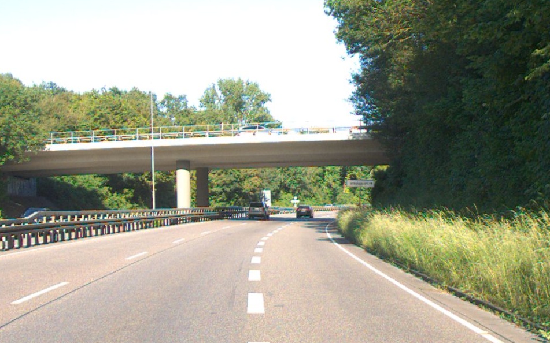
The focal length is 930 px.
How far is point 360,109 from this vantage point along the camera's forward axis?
65.9 m

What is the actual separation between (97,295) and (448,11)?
1425 centimetres

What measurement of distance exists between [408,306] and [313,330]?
3.13 m

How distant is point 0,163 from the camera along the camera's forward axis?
7997 centimetres

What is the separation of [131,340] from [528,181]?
16.9 meters

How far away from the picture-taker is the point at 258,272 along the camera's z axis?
21.1 meters

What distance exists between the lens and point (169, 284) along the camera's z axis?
1775 cm

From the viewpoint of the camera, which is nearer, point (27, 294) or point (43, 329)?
point (43, 329)

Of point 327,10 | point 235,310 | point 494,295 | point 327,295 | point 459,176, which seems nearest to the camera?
point 235,310

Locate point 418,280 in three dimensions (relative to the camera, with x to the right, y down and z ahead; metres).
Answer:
(3.01, 2.19, 19.48)

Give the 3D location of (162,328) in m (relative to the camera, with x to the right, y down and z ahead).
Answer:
(-1.37, 1.82, 11.28)

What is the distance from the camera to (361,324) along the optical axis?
475 inches

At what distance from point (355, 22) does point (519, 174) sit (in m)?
13.3

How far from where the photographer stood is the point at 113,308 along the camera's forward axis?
13.5 meters

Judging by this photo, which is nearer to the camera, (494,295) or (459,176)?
(494,295)

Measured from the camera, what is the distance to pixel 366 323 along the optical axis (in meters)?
12.2

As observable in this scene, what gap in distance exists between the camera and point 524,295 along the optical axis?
1322cm

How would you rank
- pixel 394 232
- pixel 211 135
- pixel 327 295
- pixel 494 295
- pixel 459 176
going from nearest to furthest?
pixel 494 295 → pixel 327 295 → pixel 394 232 → pixel 459 176 → pixel 211 135

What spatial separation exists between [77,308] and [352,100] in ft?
178

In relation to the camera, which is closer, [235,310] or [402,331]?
[402,331]

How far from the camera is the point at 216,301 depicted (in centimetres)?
1462

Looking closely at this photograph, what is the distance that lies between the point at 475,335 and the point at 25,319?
228 inches

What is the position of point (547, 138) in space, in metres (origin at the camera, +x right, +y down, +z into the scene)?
(6.36, -0.72, 21.76)
